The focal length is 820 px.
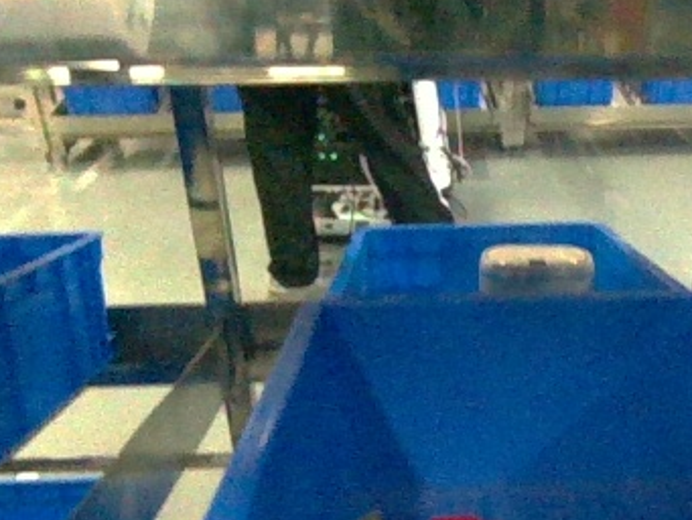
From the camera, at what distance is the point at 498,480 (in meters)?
0.669

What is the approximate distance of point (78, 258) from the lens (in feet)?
3.398

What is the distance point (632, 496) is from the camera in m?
0.626

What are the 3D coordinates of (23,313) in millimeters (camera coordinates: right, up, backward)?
(-322, -58, -883)

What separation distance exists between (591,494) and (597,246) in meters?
0.412

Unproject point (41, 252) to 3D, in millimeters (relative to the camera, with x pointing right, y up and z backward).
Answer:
(-380, 4, -1111)

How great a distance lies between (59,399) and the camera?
949 millimetres

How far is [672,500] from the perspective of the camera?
0.615 m

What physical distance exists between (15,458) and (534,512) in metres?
0.593

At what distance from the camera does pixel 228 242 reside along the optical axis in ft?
3.456

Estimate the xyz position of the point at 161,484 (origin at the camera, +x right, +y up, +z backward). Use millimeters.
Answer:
(-171, -212, -778)

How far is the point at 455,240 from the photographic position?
3.395ft

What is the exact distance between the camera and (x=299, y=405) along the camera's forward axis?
50.4cm

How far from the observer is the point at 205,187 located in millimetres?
1017
